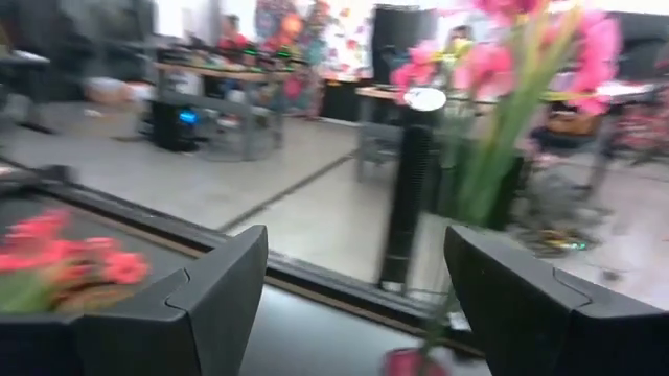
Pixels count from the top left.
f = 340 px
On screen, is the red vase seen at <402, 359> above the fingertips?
no
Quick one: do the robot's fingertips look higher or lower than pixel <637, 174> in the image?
lower
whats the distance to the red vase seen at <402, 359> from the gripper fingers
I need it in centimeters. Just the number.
26.8
